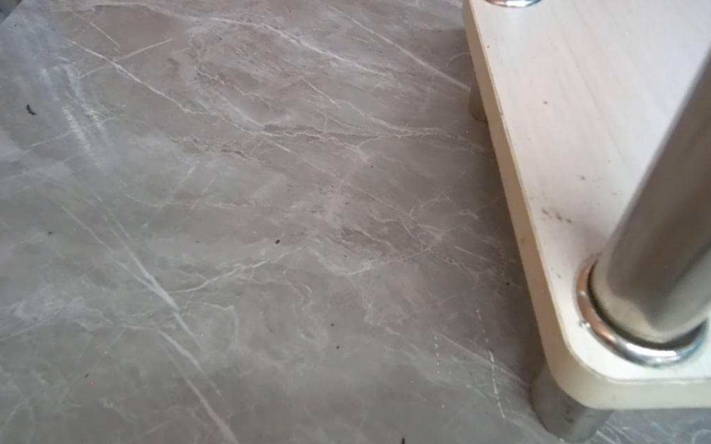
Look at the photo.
I need to know which is nearer the camera, the surface at x=61, y=307 or the surface at x=243, y=406.
Answer: The surface at x=243, y=406 is the nearer one.
The surface at x=360, y=39 — depth?
Answer: Close to 32.0cm.
What's the depth of the surface at x=248, y=333 in this frame?
Answer: About 18.9cm from the camera.
So how far away from us is the surface at x=156, y=220 in this picture?
Answer: It's 23.0cm away.
Estimate depth: the surface at x=377, y=8.
Answer: I'd estimate 34.7cm.
Depth estimate for the surface at x=163, y=341, please.
Answer: That's 19.0cm.
How long would a straight line from the surface at x=360, y=39 to the surface at x=243, y=406 be?
Answer: Around 23.7cm, point to point.
